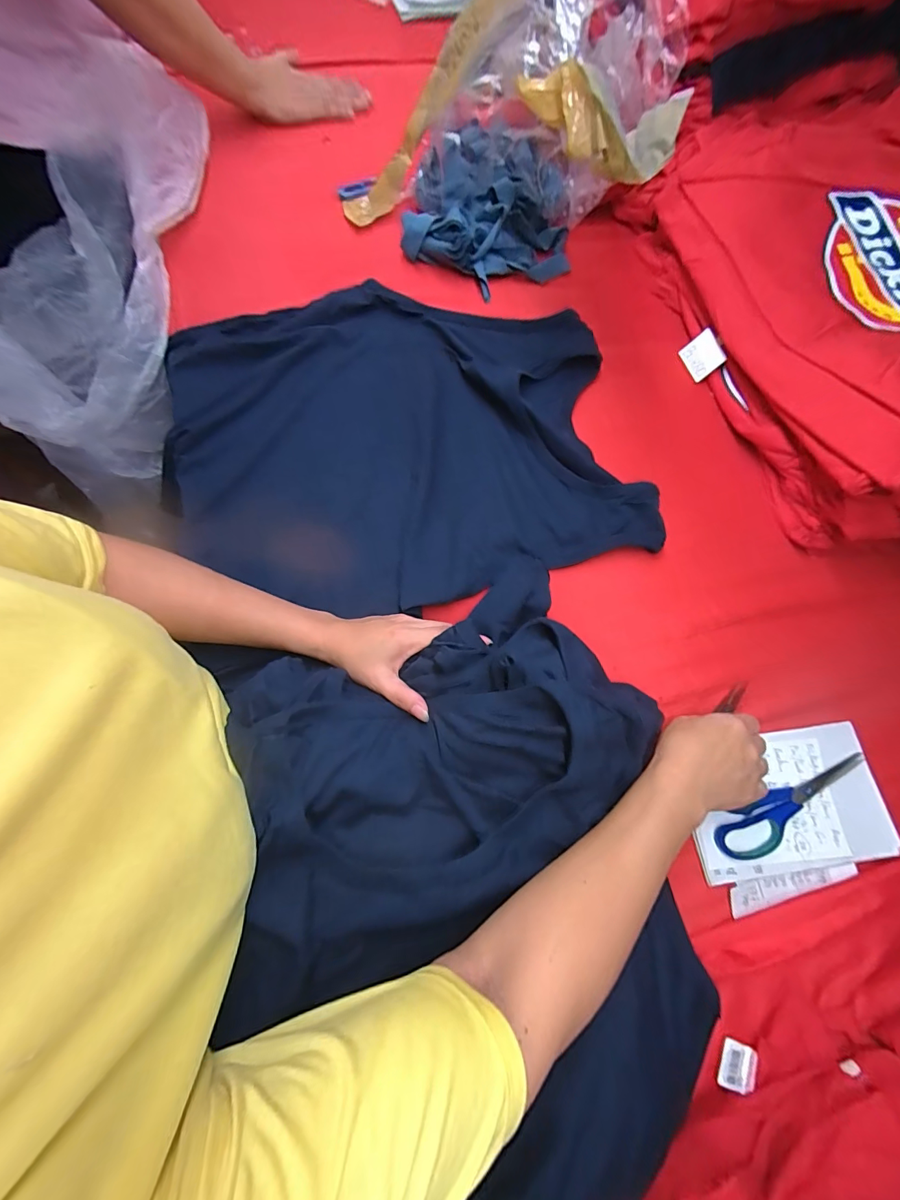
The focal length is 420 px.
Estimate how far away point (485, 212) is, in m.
0.533
